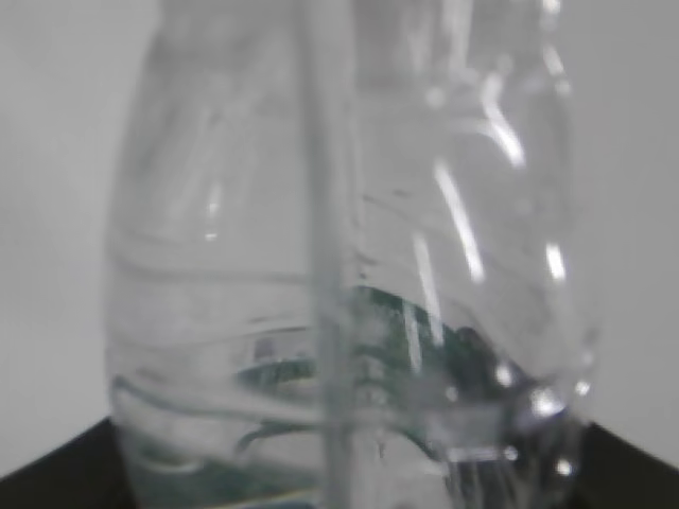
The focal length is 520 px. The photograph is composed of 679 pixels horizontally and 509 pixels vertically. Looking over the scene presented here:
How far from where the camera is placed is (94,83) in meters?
0.363

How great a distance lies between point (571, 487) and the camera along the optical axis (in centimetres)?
6.3

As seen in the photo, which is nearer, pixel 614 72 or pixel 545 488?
pixel 545 488

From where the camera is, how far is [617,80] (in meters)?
0.331

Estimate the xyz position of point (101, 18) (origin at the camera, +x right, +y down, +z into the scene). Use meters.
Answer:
(-0.164, -0.149, 0.359)

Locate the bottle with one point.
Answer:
(211,266)

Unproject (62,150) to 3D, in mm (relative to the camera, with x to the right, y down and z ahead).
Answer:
(-202, -62, 379)

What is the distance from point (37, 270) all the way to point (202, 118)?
0.164 metres

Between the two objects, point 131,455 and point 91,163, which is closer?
point 131,455

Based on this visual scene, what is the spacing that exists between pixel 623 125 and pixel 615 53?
4.7 centimetres

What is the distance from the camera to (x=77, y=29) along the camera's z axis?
0.362 metres

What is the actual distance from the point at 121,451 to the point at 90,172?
1.166ft

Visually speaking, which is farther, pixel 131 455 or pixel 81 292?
pixel 81 292

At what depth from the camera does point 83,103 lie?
369 millimetres

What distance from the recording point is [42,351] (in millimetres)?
368

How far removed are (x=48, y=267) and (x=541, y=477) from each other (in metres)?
0.393

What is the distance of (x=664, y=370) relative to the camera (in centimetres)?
31.6

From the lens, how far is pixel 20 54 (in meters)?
0.357
